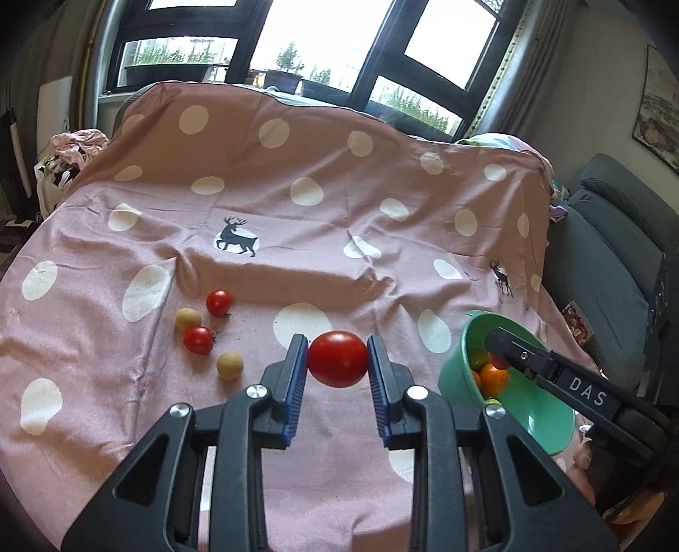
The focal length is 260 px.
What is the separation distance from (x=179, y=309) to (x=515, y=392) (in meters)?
0.437

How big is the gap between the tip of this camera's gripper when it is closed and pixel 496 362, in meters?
0.106

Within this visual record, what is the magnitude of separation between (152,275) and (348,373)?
239 millimetres

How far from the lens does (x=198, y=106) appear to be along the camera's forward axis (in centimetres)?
40.8

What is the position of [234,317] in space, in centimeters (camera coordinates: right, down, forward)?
(-11.5, 4.3, 26.4)

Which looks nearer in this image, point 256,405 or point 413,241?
point 256,405

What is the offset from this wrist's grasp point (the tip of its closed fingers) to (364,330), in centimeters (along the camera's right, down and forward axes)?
(2.8, 2.8, 17.3)

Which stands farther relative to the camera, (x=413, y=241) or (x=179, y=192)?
(x=413, y=241)

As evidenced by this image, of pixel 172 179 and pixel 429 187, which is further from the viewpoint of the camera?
pixel 429 187

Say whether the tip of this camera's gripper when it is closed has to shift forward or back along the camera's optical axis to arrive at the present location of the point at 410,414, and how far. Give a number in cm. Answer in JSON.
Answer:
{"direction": "back", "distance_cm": 5.8}

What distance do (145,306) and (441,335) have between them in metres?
0.366

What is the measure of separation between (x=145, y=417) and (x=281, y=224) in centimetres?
34.4

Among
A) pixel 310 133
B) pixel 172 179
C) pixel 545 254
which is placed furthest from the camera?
pixel 545 254

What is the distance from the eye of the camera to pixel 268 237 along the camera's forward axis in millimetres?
382

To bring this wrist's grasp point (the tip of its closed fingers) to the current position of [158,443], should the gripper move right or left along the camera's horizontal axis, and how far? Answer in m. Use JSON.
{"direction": "left", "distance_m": 0.051}

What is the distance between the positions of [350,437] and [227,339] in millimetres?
153

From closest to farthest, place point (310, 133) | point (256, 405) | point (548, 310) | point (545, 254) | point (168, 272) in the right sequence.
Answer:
point (256, 405)
point (168, 272)
point (310, 133)
point (548, 310)
point (545, 254)

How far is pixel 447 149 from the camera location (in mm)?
606

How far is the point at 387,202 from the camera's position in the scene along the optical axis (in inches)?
21.69

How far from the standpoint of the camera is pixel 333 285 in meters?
0.322

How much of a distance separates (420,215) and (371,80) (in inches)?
33.13

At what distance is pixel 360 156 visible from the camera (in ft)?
1.782

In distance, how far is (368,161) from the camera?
1.808ft

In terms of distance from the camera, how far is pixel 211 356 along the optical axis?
8.70 inches

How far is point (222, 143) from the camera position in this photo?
1.484ft

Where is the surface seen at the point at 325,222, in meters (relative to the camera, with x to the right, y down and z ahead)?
(-0.027, -0.097, 0.454)

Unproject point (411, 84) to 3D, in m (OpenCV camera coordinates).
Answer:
(0.344, -0.943, 0.984)
